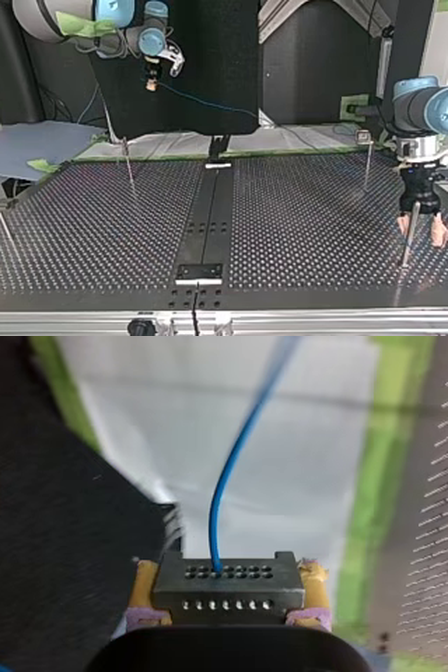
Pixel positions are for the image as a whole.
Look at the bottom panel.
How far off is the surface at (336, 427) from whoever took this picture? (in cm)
approximately 42.9 centimeters
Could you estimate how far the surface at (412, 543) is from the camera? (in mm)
approximately 473 millimeters
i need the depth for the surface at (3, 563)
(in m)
approximately 0.508 meters
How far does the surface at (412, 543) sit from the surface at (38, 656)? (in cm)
approximately 45.4 centimeters
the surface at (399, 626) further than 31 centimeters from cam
yes
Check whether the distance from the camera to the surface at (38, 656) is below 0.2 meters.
no
